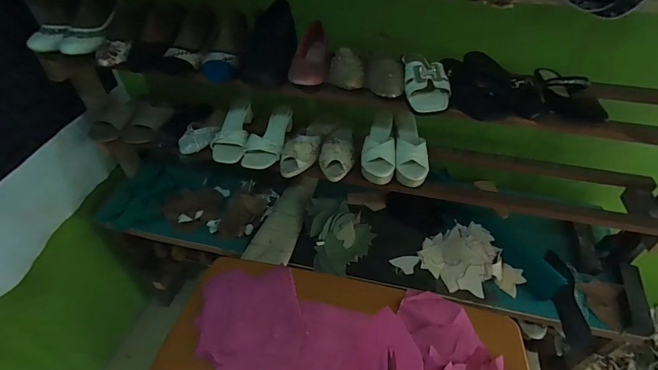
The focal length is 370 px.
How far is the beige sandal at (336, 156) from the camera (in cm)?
96.1
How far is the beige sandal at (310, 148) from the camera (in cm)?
96.7
